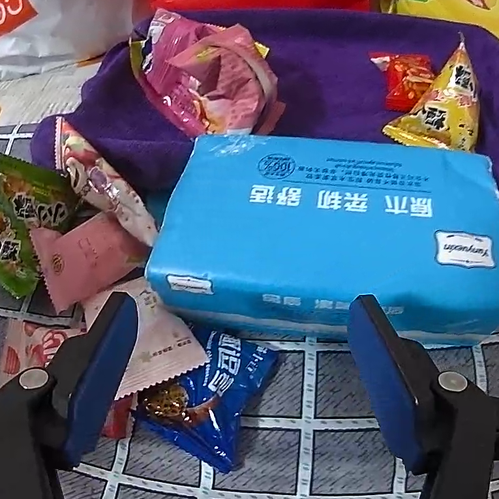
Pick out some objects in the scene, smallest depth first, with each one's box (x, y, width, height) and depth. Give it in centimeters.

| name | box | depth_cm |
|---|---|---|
| blue snack bag | [136, 328, 141, 145] | 15.7 |
| pink snack packet | [83, 278, 125, 120] | 16.8 |
| pink snack packet | [30, 212, 118, 100] | 19.5 |
| yellow snack bag | [383, 39, 96, 112] | 23.2 |
| red candy packet | [370, 52, 64, 61] | 27.8 |

